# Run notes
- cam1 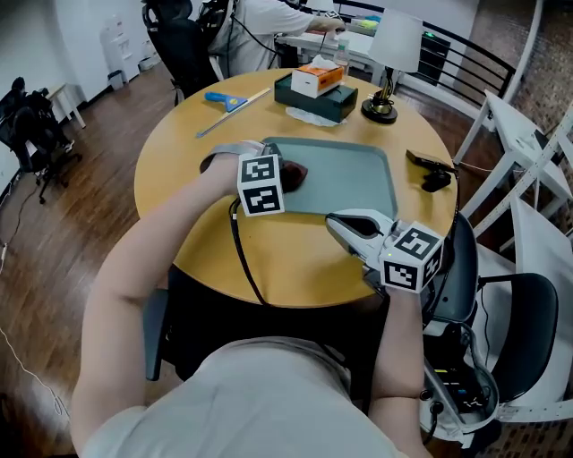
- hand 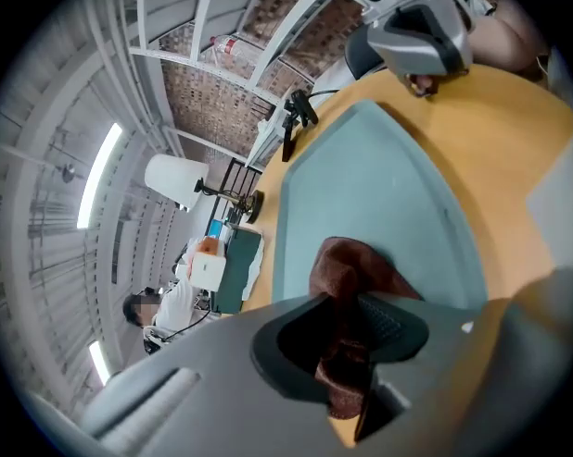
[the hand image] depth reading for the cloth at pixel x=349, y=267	4.2 inches
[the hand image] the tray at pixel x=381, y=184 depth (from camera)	5.0 inches
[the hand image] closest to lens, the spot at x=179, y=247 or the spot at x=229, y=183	the spot at x=229, y=183
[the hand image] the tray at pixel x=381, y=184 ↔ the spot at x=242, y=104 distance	84.1 inches
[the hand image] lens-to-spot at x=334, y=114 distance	9.6 inches
